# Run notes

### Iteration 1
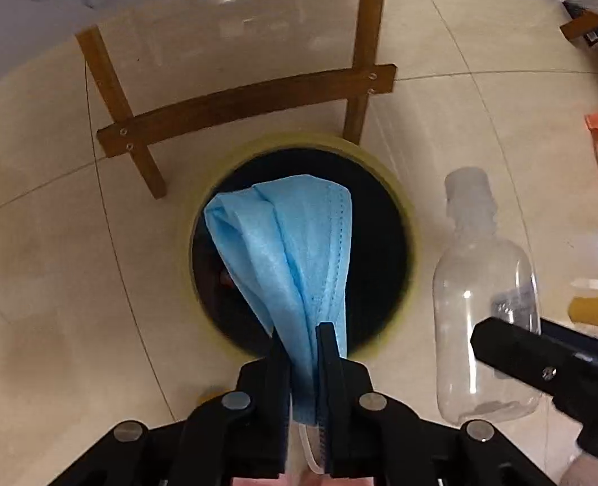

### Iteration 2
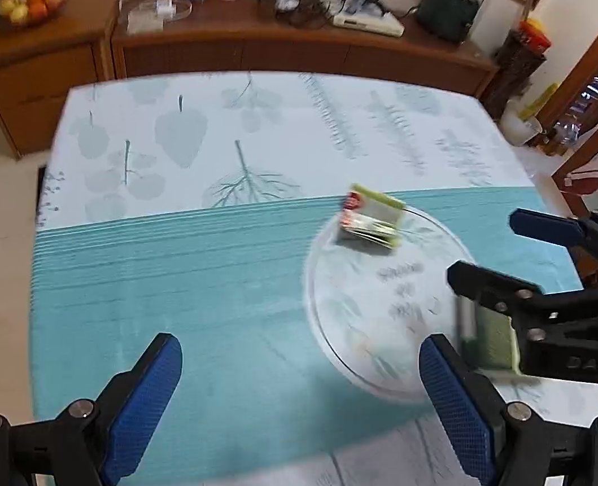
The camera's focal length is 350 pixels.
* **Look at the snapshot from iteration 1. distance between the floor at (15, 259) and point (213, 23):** 59.6 cm.
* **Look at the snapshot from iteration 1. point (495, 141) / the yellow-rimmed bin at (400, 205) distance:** 46.3 cm.
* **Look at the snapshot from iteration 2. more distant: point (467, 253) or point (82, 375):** Point (467, 253).
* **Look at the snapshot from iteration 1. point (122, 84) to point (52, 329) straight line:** 47.2 cm.
